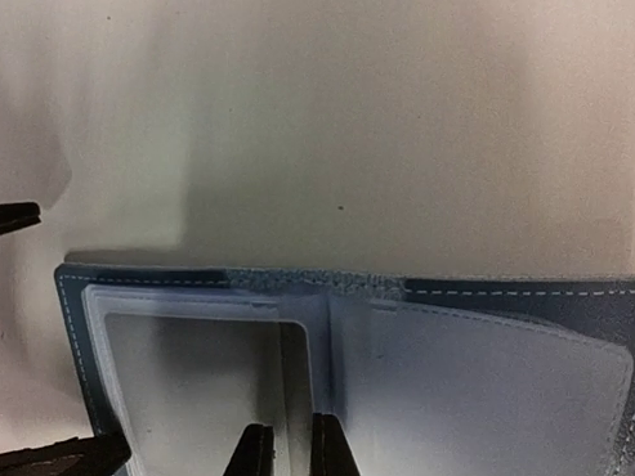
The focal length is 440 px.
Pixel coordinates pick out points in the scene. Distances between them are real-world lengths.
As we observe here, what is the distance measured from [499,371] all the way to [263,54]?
90mm

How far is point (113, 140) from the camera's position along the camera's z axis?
10.9 centimetres

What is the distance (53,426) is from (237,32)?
5.83 inches

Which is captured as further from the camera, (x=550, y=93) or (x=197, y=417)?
(x=197, y=417)

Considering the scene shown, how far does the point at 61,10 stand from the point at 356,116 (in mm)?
94

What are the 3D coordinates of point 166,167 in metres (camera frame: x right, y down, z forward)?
(-0.039, -0.018, 0.108)

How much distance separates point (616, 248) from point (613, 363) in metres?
0.029

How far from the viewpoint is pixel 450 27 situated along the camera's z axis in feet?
0.300

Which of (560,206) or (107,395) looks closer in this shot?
(560,206)

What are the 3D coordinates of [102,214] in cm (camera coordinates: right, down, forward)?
(-6.0, -0.6, 11.4)

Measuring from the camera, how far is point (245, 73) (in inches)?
3.97

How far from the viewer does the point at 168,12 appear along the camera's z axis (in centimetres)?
10.1

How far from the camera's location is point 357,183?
0.333 ft

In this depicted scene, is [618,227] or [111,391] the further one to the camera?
[111,391]

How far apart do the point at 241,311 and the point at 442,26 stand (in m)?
0.081

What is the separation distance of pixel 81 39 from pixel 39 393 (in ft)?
0.399

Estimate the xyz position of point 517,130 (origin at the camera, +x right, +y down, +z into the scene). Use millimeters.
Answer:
(47, -24, 94)

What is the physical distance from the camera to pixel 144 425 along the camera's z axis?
11.8cm

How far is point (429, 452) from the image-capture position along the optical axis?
0.096 meters

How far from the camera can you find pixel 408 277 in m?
0.102

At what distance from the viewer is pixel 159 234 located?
11.2 cm
